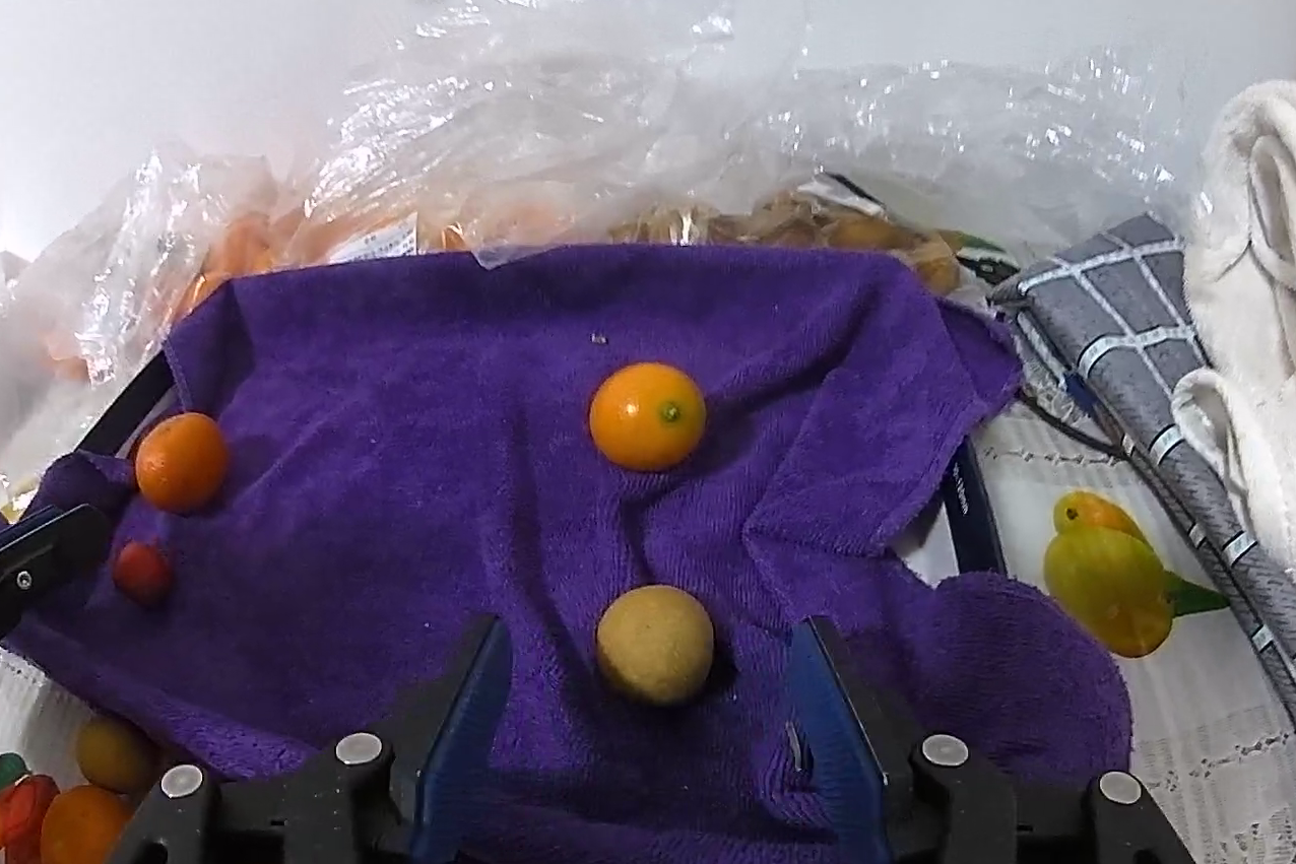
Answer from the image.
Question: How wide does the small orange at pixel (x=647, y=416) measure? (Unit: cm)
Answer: 3.3 centimeters

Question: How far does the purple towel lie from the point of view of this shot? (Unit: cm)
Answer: 19.5 centimeters

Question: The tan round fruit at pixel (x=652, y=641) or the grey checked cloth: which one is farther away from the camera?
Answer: the grey checked cloth

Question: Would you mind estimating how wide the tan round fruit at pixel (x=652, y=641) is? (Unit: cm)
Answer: 2.5 centimeters

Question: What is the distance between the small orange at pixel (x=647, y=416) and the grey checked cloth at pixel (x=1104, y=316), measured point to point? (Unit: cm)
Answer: 17.5 centimeters

